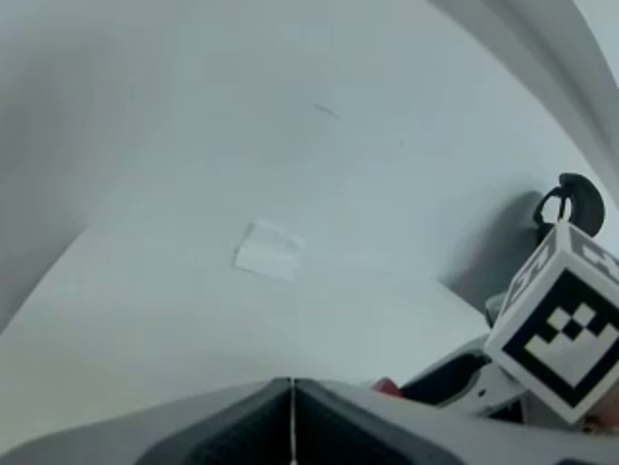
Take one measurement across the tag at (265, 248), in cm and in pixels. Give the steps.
Actual span ≈ 12.3 cm
Opposite edges: (240, 240), (302, 260)
Span in the image = √((302 - 240)² + (260 - 240)²) = 65 px
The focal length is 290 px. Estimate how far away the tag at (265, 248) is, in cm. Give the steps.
Distance from the camera = focal length · actual span / span in the image = 290 · 12.3 / 65 = 54.9 cm
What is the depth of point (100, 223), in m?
0.412
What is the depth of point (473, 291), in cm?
81.6
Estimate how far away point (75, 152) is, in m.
0.360
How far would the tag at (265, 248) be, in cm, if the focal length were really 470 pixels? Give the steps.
Distance from the camera = focal length · actual span / span in the image = 470 · 12.3 / 65 = 88.9 cm
